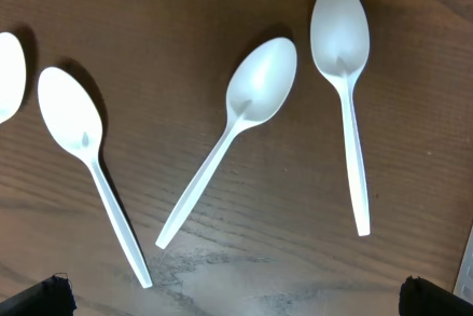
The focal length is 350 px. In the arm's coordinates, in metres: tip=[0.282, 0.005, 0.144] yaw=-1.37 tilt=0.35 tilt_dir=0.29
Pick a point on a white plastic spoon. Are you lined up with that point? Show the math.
White plastic spoon: at (262, 81)
Spot straight below the gripper: (237, 198)
Offset right in the image ≈ 0.015 m
Offset up in the image ≈ 0.080 m
Image right, in the arm's axes = (cos(yaw), sin(yaw)) = (cos(-1.37), sin(-1.37)) = (0.199, -0.980)
Image up, in the arm's axes = (-sin(yaw), cos(yaw)) = (0.980, 0.199)
Move = offset right · image right + offset up · image up = 0.015 · (0.199, -0.980) + 0.080 · (0.980, 0.199) = (0.081, 0.001) m
Goal = tip + move = (0.282, 0.005) + (0.081, 0.001) = (0.363, 0.006) m
Length of the move = √(0.081² + 0.001²) = 0.081 m
Lined up (within 0.02 m)? 0.081 ≥ 0.02, so no
